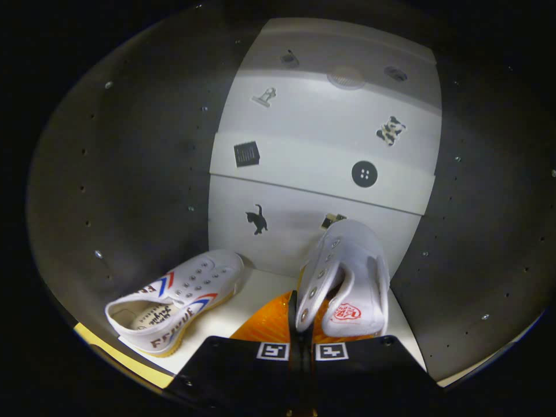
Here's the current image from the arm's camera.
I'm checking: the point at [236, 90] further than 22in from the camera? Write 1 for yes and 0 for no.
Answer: 0
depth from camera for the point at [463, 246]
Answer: Roughly 13.3cm from the viewpoint.
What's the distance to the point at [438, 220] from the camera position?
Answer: The point at [438, 220] sits about 19.4cm away.
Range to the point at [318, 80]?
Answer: Maybe 22.0cm.
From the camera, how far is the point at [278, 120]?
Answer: 24.8cm from the camera.
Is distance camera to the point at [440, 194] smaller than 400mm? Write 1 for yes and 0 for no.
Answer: 1
